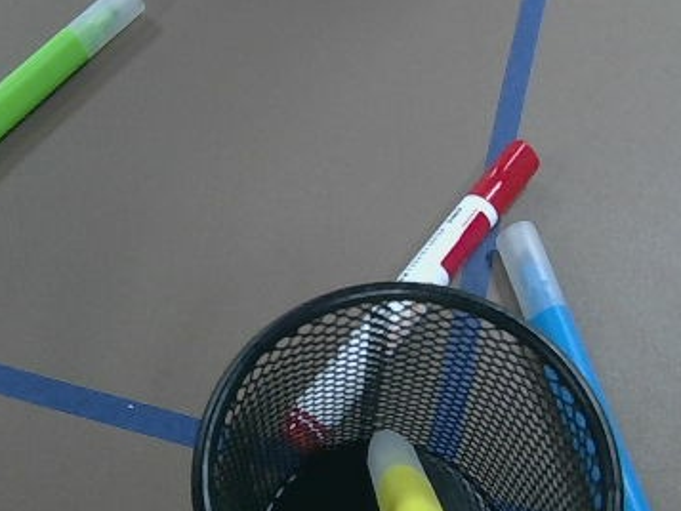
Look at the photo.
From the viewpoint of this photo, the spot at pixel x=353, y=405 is 25 cm away.
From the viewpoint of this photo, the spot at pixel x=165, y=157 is 34 cm away.
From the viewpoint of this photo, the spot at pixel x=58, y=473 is 28 cm away.
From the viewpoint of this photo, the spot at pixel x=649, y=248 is 33 cm away.
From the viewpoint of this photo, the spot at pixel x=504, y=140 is 35 cm away.
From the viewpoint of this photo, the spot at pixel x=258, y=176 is 34 cm away.
